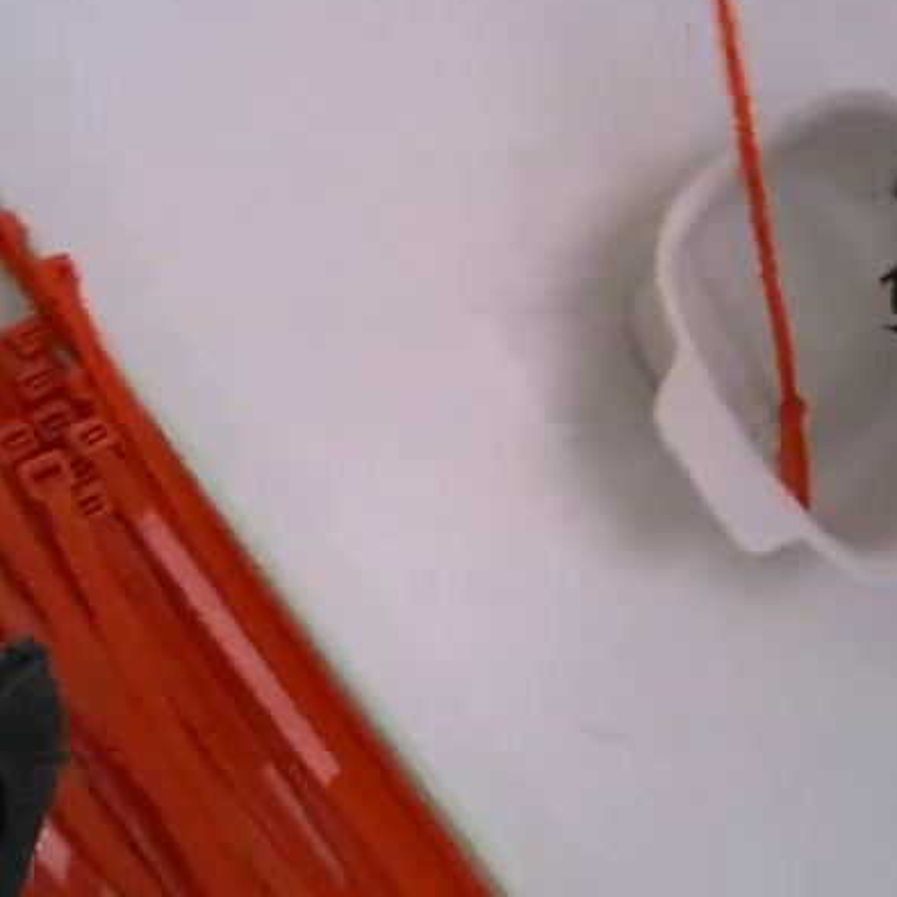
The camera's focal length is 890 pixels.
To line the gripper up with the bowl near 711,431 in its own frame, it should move 6.3 cm right and 5.9 cm down.
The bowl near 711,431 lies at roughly 25.6 cm from the camera.
